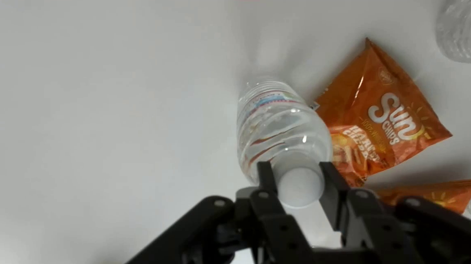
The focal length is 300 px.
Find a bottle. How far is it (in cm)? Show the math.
Location: (279, 122)
Edges: (236, 143), (331, 143)
Span in the image = 331 - 236 = 95 px
True span ~ 6.3 cm
Distance = focal length * true span / span in the image = 300 * 6.3 / 95 = 19.9 cm
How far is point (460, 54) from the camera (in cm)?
28.5
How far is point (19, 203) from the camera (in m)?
0.408
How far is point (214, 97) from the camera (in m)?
0.344
